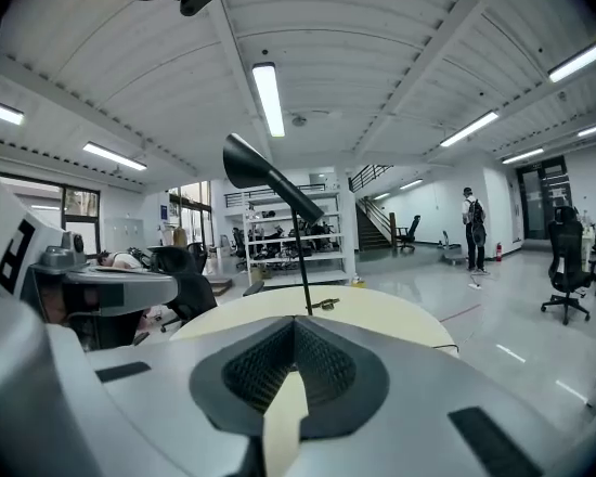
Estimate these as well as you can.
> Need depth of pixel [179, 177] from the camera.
348.8 cm.
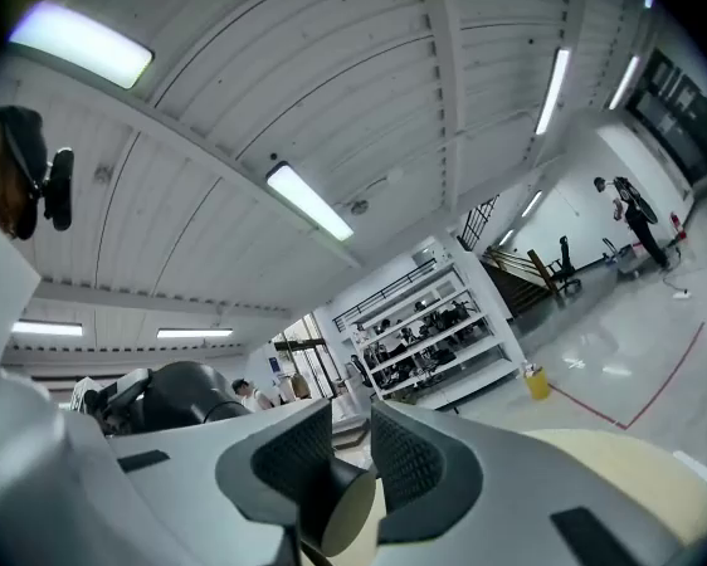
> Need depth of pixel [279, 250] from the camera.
245.2 cm.
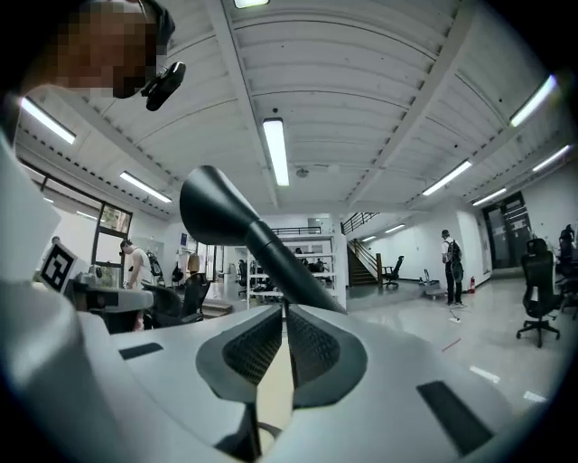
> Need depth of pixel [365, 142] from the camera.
166.1 cm.
